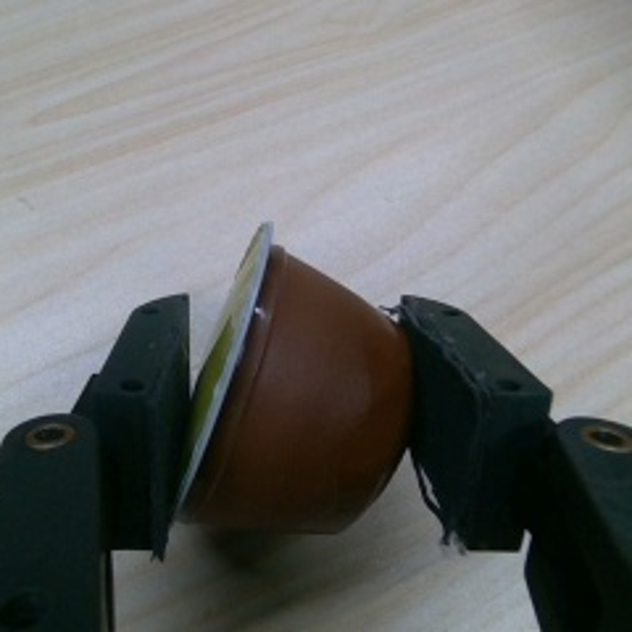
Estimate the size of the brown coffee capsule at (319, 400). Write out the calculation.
Real size: about 3.7 cm
Edges: (274, 531), (355, 297)
Apparent size = sqrt((355 - 274)^2 + (531 - 297)^2) = 248 px
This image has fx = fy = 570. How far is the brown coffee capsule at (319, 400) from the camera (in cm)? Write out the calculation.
Depth = focal length * real size / apparent size = 570 * 3.7 / 248 = 8.5 cm
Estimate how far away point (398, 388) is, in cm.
8.6
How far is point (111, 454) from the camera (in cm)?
7.4
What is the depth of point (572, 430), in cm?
7.0
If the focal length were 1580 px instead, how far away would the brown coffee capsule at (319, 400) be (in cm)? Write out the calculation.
Depth = focal length * real size / apparent size = 1580 * 3.7 / 248 = 23.6 cm
